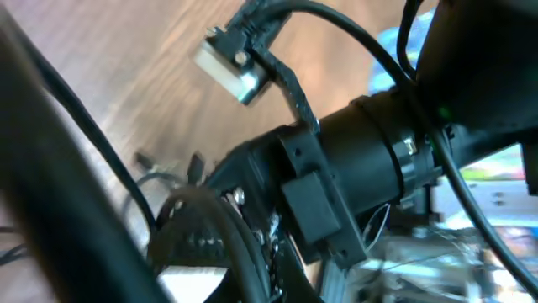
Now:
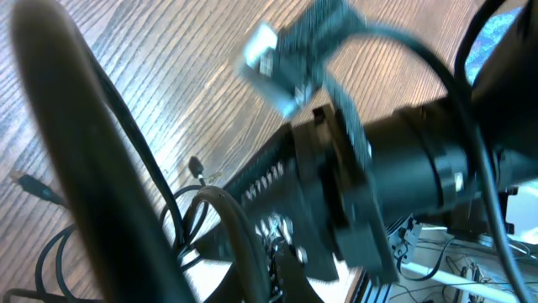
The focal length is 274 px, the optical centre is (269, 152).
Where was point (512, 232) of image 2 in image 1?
[438, 220]
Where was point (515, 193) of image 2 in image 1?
[438, 186]
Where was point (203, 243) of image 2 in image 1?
moved
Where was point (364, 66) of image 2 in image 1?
hidden
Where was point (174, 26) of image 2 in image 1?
[60, 33]
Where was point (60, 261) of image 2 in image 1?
out of view
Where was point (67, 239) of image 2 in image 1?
out of view
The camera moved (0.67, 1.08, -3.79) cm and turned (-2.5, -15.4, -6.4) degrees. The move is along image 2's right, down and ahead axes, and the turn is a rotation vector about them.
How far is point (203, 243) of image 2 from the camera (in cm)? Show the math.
Match in image 1: it moved, so can't triangulate
Estimated depth ≈ 16.0 cm
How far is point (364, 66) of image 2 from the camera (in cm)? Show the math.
Match in image 1: hidden, so can't triangulate
Estimated depth ≈ 46.7 cm
